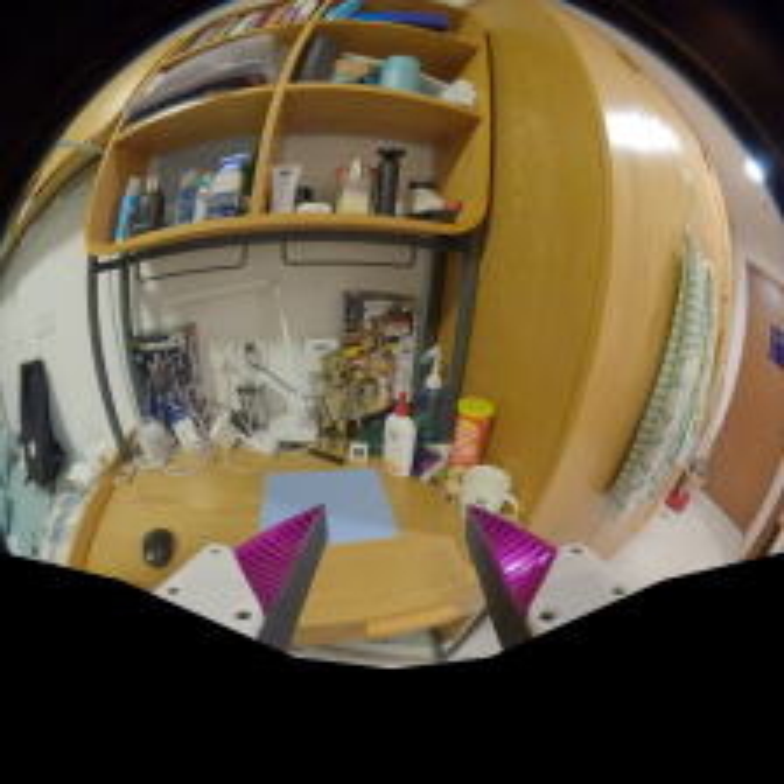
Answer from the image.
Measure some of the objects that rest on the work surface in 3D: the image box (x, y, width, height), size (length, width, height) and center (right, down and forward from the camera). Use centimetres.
1. white mug: [458, 466, 64, 52]; [11.6, 8.4, 9.6]; [19.1, 21.5, 56.6] cm

